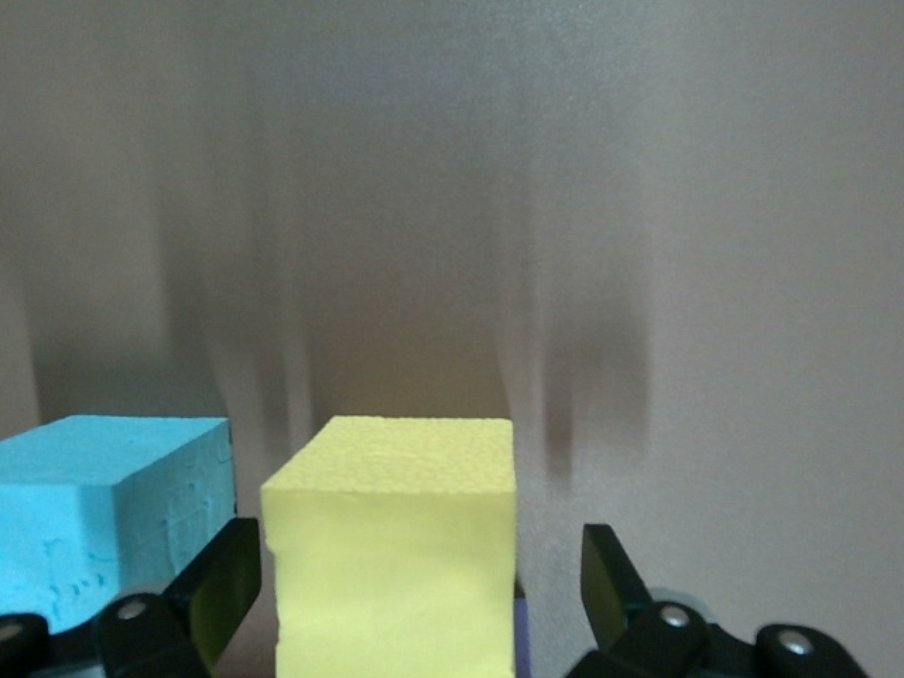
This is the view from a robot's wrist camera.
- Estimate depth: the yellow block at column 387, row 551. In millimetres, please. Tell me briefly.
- Depth: 120 mm.
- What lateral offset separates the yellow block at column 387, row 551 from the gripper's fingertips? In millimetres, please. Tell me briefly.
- For the yellow block at column 387, row 551: 5 mm left.
